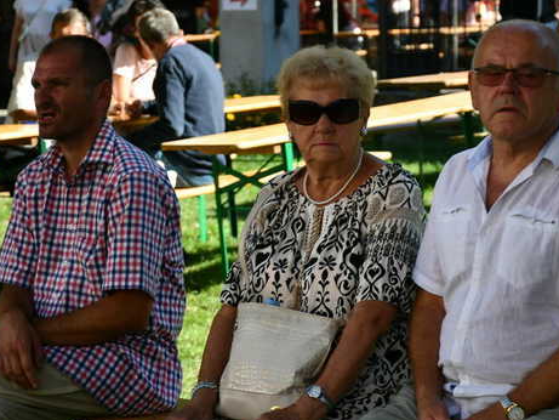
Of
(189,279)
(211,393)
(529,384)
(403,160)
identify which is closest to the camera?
(529,384)

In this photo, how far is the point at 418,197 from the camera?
368cm

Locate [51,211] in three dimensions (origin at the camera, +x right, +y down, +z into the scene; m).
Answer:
(-0.67, 0.01, 3.97)

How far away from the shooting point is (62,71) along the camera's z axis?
3955mm

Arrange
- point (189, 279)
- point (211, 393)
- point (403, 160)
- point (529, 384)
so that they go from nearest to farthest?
point (529, 384), point (211, 393), point (189, 279), point (403, 160)

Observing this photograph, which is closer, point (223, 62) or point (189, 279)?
point (189, 279)

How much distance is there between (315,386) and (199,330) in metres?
3.49

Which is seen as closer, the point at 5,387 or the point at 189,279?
the point at 5,387

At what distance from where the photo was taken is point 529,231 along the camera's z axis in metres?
3.10

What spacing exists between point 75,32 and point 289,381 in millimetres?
6442

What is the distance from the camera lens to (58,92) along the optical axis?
3954 mm

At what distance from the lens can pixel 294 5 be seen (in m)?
18.2

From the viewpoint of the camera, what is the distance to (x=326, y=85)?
3.72 m

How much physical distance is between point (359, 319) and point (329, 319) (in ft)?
0.26

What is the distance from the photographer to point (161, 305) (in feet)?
13.0

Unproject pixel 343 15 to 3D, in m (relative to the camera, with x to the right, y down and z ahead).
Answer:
(1.08, -3.27, 22.57)

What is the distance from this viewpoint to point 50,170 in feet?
13.1

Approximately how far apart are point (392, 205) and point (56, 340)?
1049mm

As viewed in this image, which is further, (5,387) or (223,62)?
(223,62)

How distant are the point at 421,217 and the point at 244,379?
2.13 feet

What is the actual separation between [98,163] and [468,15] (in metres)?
12.8

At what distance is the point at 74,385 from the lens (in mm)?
3859

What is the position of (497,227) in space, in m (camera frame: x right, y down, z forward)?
(0.51, 0.04, 3.16)
